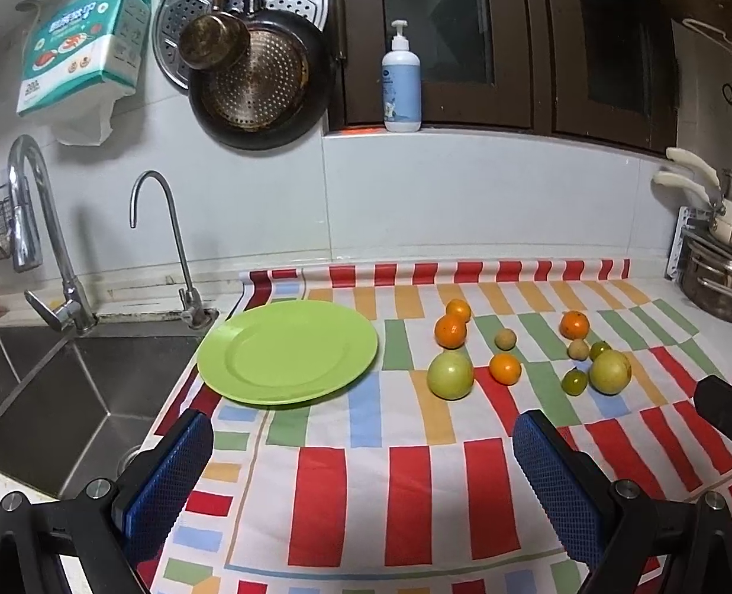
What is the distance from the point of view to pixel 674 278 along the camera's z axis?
57.4 cm

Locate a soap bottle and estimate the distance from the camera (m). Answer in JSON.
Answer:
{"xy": [401, 79], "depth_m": 0.473}

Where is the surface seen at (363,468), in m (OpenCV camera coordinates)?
(-0.002, 0.144, 0.281)

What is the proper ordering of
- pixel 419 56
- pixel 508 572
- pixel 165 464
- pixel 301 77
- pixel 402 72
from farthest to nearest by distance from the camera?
pixel 419 56, pixel 402 72, pixel 301 77, pixel 508 572, pixel 165 464

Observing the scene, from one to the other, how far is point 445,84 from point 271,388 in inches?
21.21

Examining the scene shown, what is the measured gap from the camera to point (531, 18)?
458mm

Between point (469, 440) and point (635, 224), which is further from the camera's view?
point (635, 224)

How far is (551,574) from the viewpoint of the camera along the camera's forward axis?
17.3 centimetres

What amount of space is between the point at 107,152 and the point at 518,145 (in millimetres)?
705

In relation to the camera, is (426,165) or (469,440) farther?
(426,165)

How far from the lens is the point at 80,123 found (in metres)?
0.415

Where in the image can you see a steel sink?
(30, 386)

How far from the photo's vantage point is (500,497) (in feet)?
0.798

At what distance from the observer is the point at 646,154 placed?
0.554 meters

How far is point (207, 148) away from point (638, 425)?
689mm

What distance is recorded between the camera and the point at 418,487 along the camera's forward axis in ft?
0.855

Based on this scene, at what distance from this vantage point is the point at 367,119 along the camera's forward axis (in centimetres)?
56.0

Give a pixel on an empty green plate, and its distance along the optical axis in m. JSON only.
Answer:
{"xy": [287, 352], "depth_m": 0.431}

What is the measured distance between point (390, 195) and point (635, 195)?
1.577 feet

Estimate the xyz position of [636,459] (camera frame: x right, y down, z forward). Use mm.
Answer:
(255, 150, 246)

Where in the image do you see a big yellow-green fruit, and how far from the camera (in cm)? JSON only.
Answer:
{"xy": [450, 375], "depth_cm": 34.2}
